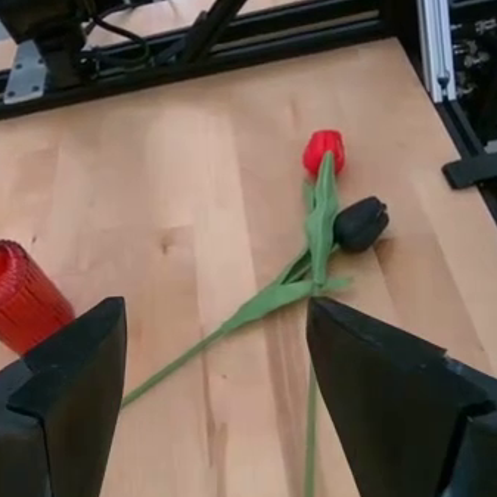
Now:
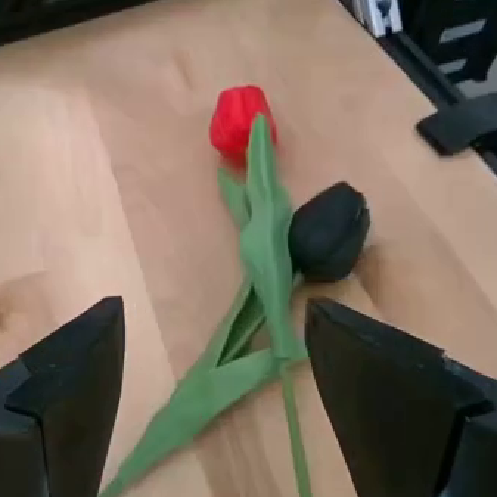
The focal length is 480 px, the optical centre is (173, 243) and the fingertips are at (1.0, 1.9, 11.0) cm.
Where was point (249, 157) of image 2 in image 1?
[319, 175]
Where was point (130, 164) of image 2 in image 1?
[249, 168]
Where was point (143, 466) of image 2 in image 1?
[234, 326]
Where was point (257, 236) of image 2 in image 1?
[314, 221]
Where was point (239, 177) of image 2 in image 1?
[313, 186]
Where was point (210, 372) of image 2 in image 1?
[276, 287]
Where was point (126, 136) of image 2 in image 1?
[250, 150]
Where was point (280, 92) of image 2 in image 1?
[356, 133]
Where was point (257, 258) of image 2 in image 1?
[313, 233]
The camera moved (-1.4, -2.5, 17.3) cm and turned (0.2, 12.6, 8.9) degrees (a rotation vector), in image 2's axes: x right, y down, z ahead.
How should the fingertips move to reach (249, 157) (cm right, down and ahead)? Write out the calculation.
Same point in image 1: (319, 175)
Lens distortion: small
With the camera's turn undone = (319, 175) rotated by (-0.2, -12.6, -8.9) degrees = (198, 166)
Shift in x = 198 - 249 = -51 px
Pixels from centre = 198 - 173 = 25 px
Depth = (focal length * move right - pixels from centre * move ahead) / shift = (480 * (-1.4) - 25 * 17.3) / (-51) = (-672 - 432.5) / (-51) = -1104.5 / (-51) = 21.7 cm
Right of the camera = (x - centre x) * depth / focal length = (249 - 173) * 21.7 / 480 = 3.4 cm
Down from the camera = (y - centre y) * depth / focal length = (157 - 243) * 21.7 / 480 = -3.9 cm
Offset = (right, down, depth) - fingertips = (3.4, -3.9, 21.7) - (1.0, 1.9, 11.0) = (2.4, -5.8, 10.7) cm
Between the fingers? no
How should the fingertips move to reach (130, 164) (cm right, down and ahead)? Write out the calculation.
Same point in image 1: (249, 168)
Lens distortion: small
With the camera's turn undone = (249, 168) rotated by (-0.2, -12.6, -8.9) degrees = (131, 168)
Shift in y = 168 - 164 = 4 px, too small to triangulate
Estimated depth ~ 27.5 cm
Right of the camera = (x - centre x) * depth / focal length = (130 - 173) * 27.5 / 480 = -2.5 cm
Down from the camera = (y - centre y) * depth / focal length = (164 - 243) * 27.5 / 480 = -4.5 cm
Offset = (right, down, depth) - fingertips = (-2.5, -4.5, 27.5) - (1.0, 1.9, 11.0) = (-3.5, -6.4, 16.5) cm
Between the fingers? no
